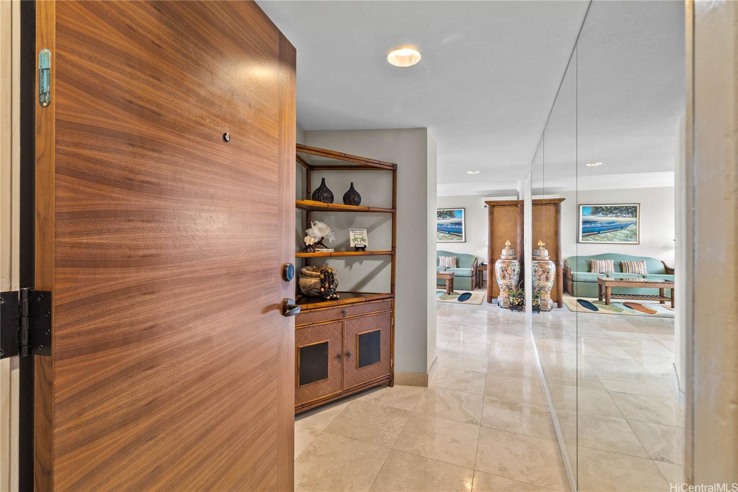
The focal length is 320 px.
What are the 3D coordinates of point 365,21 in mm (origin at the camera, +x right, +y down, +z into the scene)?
(-16, -1008, 1448)

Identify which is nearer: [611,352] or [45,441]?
[45,441]

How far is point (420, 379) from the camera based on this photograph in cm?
276

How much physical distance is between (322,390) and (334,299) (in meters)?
0.65

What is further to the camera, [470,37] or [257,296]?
[470,37]

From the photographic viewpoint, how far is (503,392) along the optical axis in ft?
8.66

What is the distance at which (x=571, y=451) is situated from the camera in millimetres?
1580

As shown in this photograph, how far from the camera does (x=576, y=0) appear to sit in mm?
1298

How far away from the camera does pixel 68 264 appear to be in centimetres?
56

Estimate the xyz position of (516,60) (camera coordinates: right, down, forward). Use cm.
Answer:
(80, -100, 174)

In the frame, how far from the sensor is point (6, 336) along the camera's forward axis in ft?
1.74

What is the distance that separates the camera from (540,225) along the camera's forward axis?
9.33 feet

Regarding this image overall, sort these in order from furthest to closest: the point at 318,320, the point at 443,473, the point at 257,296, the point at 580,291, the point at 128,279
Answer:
the point at 318,320, the point at 443,473, the point at 580,291, the point at 257,296, the point at 128,279

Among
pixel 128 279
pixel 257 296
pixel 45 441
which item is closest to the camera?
pixel 45 441

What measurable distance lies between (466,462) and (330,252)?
1.57 metres

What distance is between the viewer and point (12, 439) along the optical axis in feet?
1.77

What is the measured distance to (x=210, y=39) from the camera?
2.88 feet

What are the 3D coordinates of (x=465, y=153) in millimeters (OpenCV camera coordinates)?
(1115, -1078, 3738)

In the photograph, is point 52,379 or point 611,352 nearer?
point 52,379

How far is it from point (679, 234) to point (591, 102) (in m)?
0.93

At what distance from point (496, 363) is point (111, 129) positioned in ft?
11.5

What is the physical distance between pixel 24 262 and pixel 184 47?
584mm

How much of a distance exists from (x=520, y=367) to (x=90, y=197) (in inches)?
138
